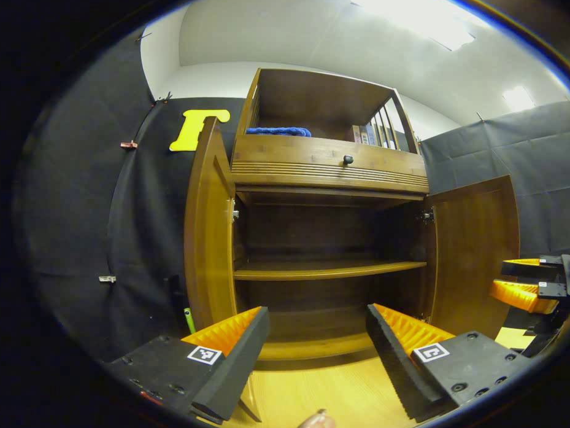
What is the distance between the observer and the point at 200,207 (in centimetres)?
17.0

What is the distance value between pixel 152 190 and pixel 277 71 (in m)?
0.810

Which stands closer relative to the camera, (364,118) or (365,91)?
(365,91)

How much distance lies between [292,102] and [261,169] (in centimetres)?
57.6

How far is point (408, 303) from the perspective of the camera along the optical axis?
1.691 ft

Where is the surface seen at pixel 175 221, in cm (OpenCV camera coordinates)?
(-51.0, 3.6, 80.6)

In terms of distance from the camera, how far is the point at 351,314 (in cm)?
74.0

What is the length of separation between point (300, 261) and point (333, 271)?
0.771 feet

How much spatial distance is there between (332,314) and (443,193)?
0.734 metres

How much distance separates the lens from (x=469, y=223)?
313mm

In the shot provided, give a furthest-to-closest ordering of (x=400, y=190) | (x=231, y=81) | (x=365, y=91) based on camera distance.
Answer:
(x=231, y=81) > (x=365, y=91) > (x=400, y=190)

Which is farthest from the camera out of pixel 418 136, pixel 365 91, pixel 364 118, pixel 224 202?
pixel 418 136

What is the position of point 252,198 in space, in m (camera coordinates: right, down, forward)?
(-0.098, -0.054, 0.582)

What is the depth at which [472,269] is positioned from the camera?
0.937 ft

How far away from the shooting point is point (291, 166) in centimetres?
46.3

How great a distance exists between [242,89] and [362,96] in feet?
2.859

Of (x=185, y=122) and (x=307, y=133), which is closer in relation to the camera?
(x=307, y=133)

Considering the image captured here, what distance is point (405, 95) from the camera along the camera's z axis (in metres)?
1.749

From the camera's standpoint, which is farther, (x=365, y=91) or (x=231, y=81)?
(x=231, y=81)

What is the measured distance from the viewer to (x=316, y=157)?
474mm

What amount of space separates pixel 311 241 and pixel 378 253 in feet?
1.003

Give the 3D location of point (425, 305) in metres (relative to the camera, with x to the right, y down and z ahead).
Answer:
(0.417, 0.324, 0.424)

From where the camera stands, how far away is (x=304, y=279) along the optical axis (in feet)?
1.404
